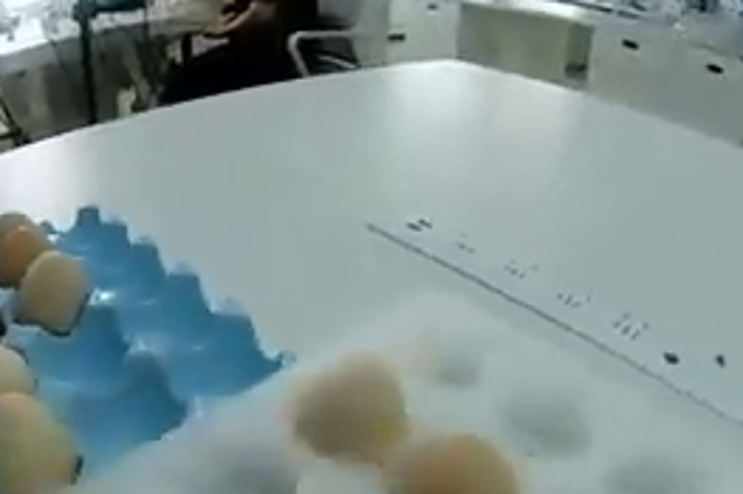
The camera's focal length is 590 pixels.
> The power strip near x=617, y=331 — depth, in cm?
It's about 32.4 centimetres away.
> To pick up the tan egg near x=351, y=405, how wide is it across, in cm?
Something like 3.9 centimetres.
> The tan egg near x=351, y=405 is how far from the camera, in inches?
I'd estimate 8.0 inches.
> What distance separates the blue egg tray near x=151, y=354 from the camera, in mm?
232 millimetres, roughly.
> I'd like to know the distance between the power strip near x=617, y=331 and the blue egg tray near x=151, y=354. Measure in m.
My estimate is 0.246 metres.
